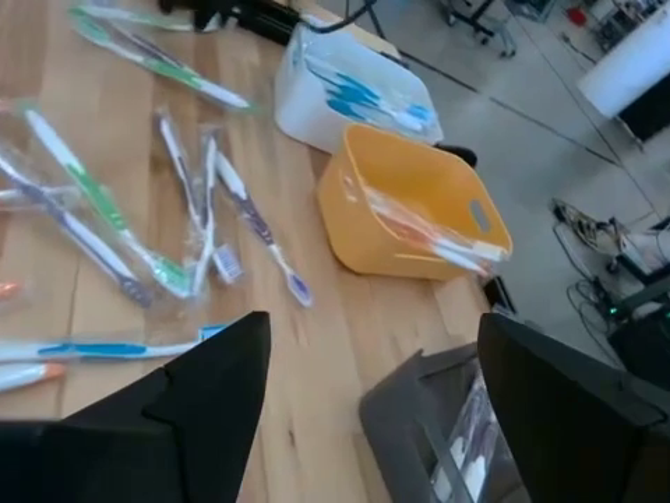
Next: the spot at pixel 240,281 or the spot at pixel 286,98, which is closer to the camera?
spot at pixel 240,281
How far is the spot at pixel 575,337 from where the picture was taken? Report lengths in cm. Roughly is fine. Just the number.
245
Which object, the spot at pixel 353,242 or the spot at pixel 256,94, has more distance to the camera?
spot at pixel 256,94
